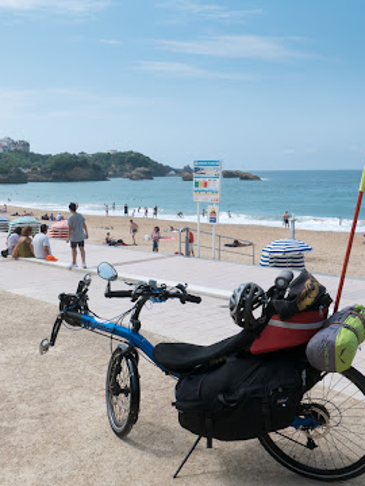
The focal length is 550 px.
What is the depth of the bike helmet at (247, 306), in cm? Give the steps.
Edges: (248, 282), (248, 328)
Actual size ≈ 26.4 cm
Size in pixels = 328 − 282 = 46 px
Distance from the camera = focal length × actual size ÷ size in pixels = 550 × 26.4 ÷ 46 = 315.7 cm
